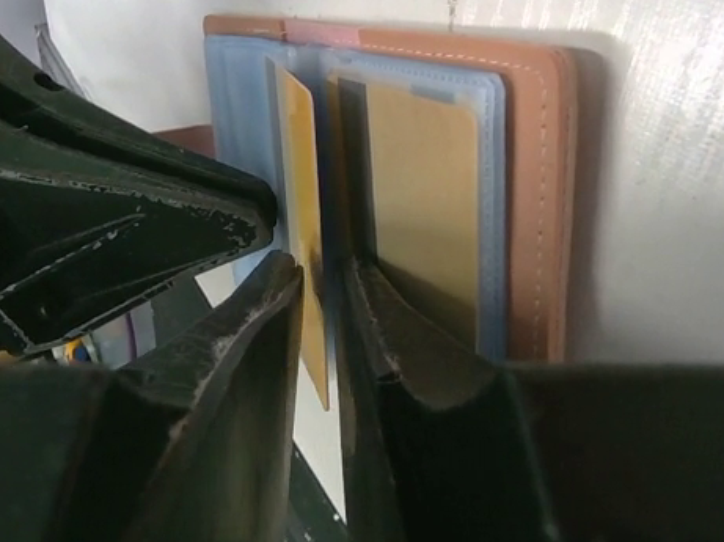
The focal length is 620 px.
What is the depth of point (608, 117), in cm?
9.1
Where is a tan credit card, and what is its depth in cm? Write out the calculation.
Position in the image: (296, 109)
Opposite edges: (294, 78), (313, 382)
Apparent size = sqrt((313 - 294)**2 + (382 - 78)**2) = 305 px
Real size ~ 8.1 cm
Distance = focal length * real size / apparent size = 620 * 8.1 / 305 = 16.5 cm
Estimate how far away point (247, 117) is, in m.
0.19
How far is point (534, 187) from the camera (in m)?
0.10
